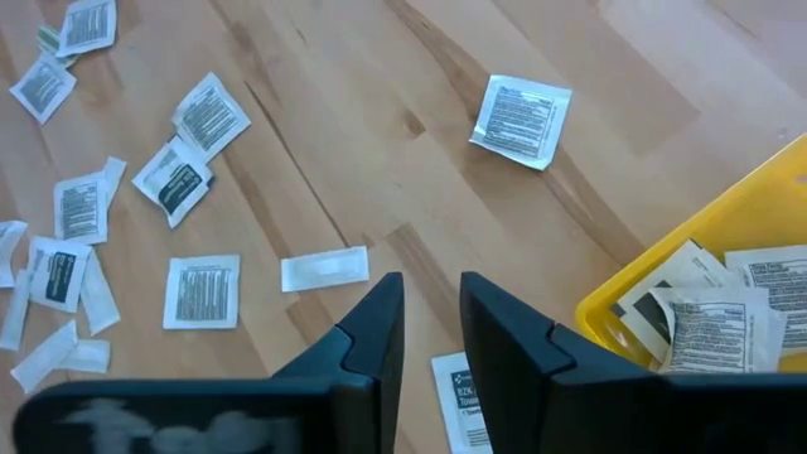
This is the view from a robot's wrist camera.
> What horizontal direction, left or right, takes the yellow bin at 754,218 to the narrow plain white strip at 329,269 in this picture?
left
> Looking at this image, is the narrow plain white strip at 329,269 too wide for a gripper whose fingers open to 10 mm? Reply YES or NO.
YES
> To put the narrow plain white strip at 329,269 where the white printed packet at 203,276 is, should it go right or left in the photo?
left
